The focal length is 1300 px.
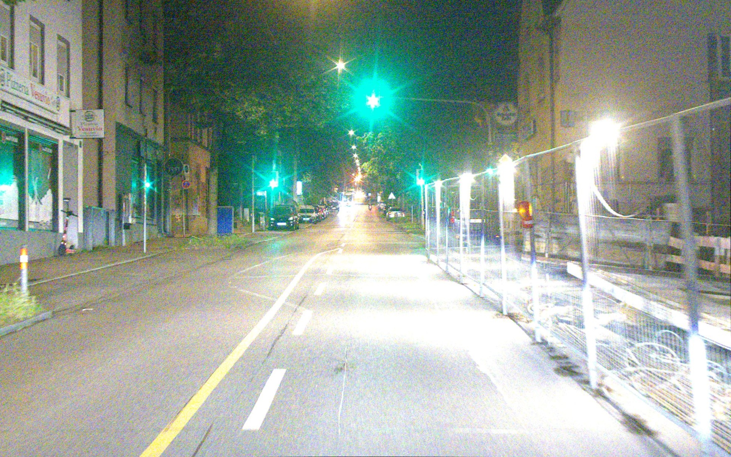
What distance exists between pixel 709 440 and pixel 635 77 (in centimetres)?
3658

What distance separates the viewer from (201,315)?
1777cm

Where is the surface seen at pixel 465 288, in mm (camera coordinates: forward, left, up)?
(23403, -1844, -1161)

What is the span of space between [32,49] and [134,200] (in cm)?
1273

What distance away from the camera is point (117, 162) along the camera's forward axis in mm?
44404

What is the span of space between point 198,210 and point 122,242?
24.5 m

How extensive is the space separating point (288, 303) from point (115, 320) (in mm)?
3065

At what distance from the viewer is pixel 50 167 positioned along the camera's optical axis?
113 ft

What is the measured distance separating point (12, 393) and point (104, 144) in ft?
113

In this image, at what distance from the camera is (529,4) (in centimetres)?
5301

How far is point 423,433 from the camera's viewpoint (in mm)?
8744

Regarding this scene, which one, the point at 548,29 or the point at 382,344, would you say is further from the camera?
the point at 548,29

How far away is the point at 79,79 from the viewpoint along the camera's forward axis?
37582 mm

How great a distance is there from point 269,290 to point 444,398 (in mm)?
12646

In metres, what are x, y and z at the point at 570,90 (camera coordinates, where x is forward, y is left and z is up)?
(43.34, -6.90, 4.41)

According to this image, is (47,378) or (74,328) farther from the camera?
(74,328)

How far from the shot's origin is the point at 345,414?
376 inches

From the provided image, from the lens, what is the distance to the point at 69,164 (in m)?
36.1

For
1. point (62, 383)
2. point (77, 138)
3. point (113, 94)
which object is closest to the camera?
point (62, 383)

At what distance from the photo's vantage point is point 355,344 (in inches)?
553

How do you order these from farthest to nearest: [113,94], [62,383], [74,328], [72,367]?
[113,94] > [74,328] > [72,367] > [62,383]

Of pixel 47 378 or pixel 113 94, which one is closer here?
pixel 47 378

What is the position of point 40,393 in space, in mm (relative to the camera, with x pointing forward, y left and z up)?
(10688, 2645, -1380)
